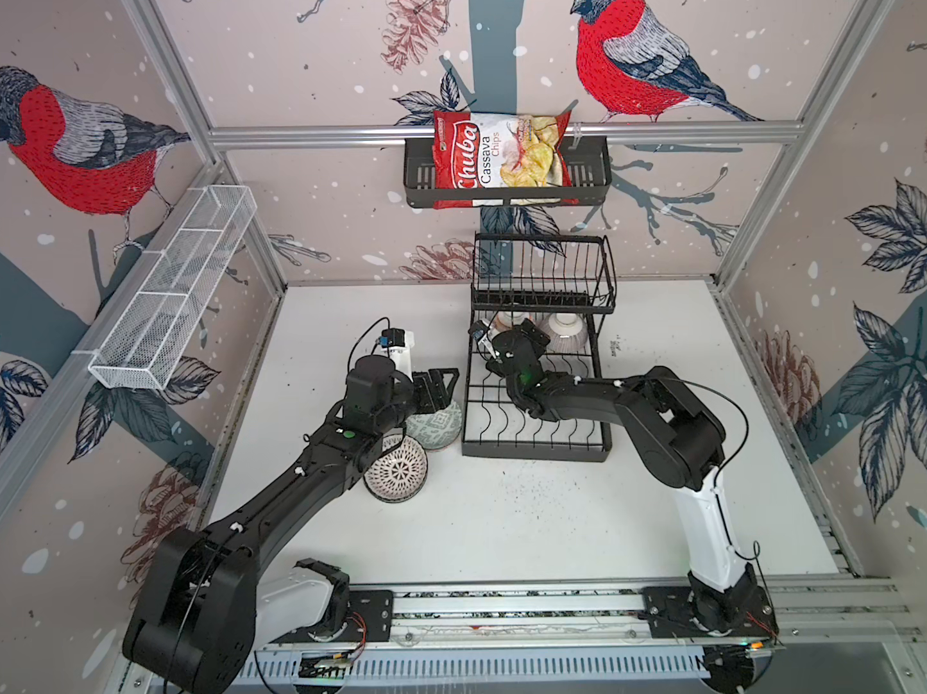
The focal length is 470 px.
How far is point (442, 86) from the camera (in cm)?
91.0
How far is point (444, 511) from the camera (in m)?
0.863
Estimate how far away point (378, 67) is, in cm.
87.1
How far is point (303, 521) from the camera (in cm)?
52.7
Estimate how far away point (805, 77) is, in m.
0.876
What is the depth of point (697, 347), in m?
1.098
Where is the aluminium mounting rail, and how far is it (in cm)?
(874, 612), 76.0 cm
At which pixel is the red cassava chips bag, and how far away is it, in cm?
(469, 148), 88.2 cm
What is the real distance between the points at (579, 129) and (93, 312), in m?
0.881
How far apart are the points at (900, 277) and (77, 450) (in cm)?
125.7
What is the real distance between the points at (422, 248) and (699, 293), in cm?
73.1
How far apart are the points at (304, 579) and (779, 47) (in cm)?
116.8
